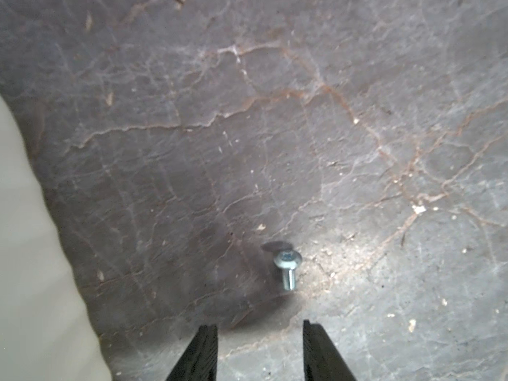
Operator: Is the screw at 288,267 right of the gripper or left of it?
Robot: right
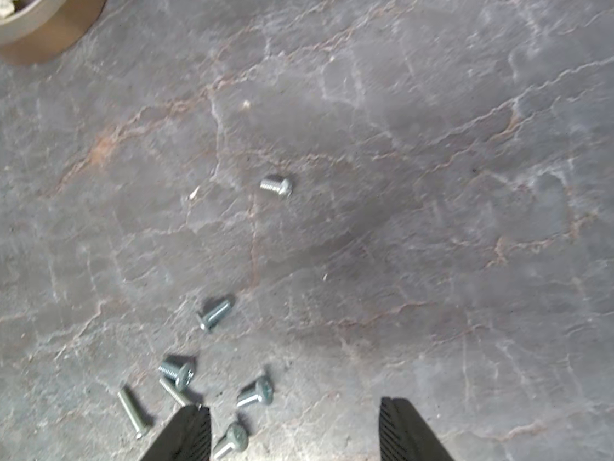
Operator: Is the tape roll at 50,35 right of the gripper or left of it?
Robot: left
